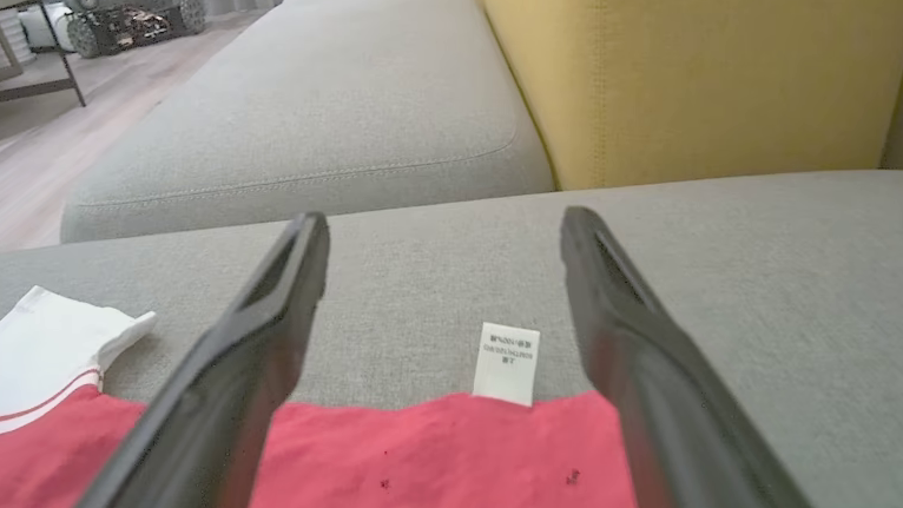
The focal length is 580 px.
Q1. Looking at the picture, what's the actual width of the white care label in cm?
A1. 2.5cm, roughly.

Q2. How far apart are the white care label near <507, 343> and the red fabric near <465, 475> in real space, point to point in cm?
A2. Roughly 5.7cm.

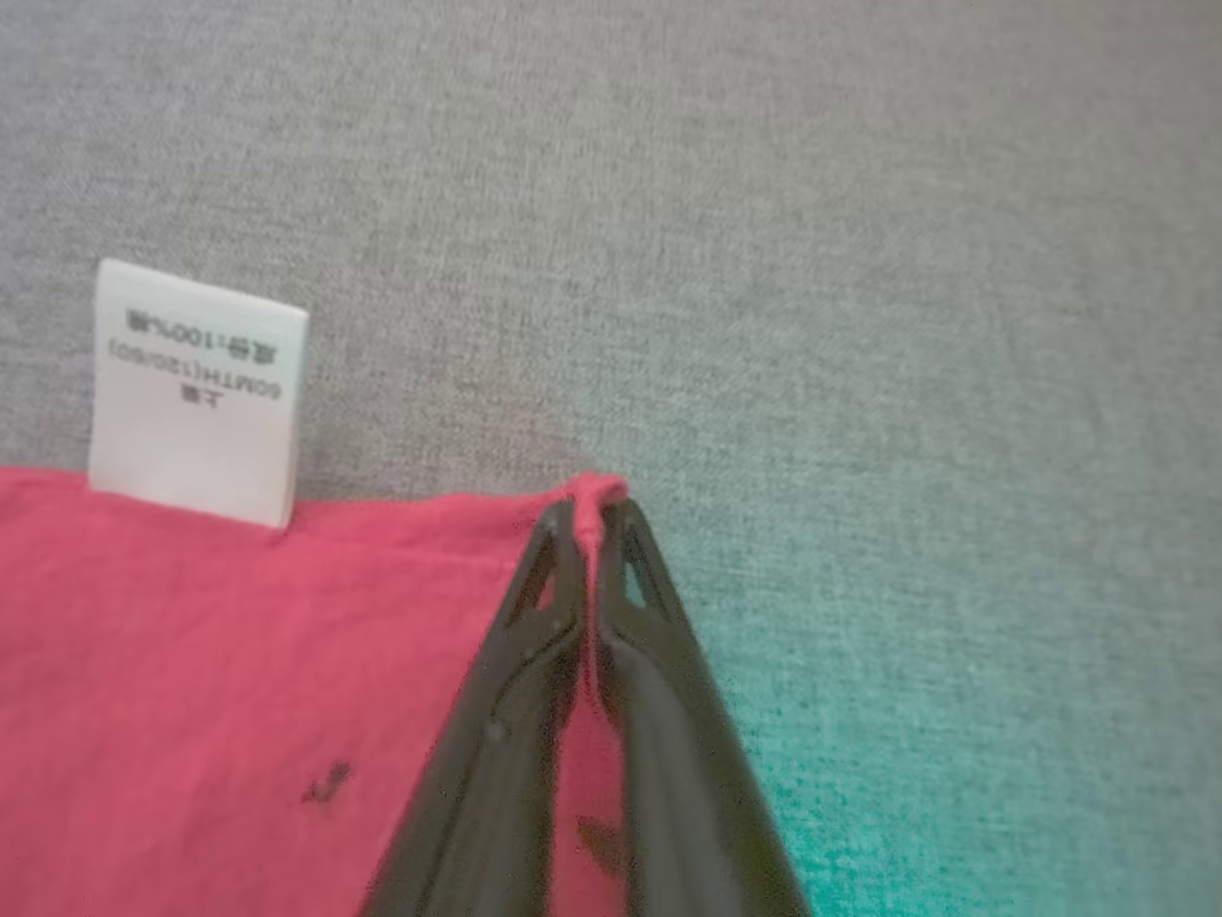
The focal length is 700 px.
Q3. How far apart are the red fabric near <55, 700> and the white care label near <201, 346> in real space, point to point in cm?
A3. Roughly 5.0cm.

